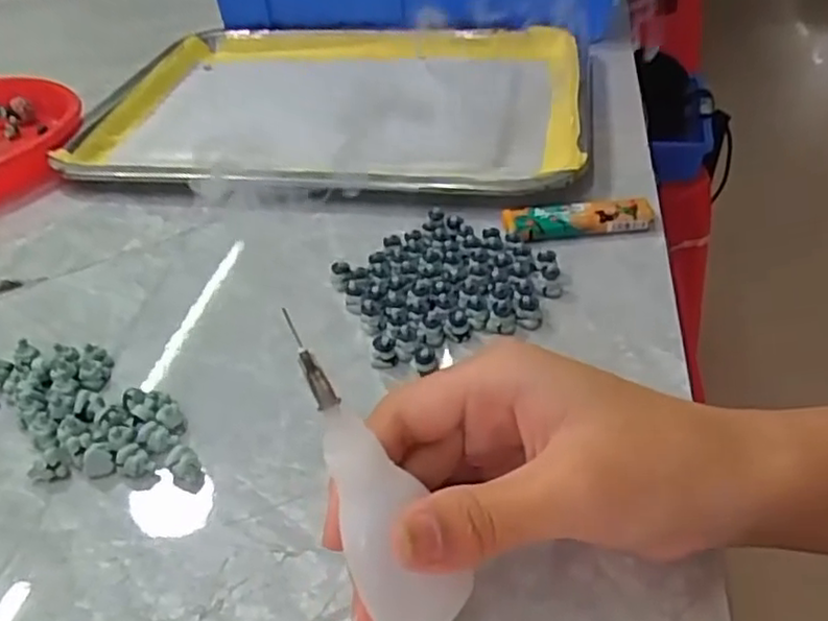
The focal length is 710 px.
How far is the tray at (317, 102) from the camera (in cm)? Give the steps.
Edge pixels: (48, 156), (589, 153)
Physical span ≈ 39.1 cm
Span in the image = √((589 − 48)² + (156 − 153)²) = 541 px
Distance = focal length × physical span ÷ span in the image = 710 × 39.1 ÷ 541 = 51.3 cm
